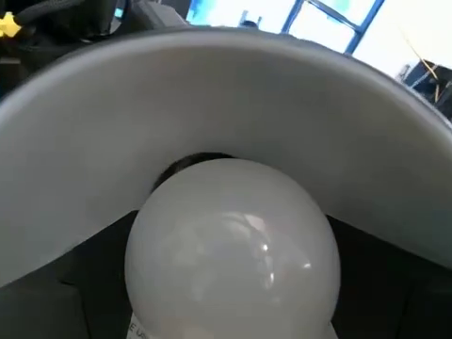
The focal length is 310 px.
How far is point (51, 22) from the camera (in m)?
0.222
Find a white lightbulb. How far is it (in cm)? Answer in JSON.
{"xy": [234, 250], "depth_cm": 6.8}
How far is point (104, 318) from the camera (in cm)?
6.9
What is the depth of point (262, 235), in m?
0.069
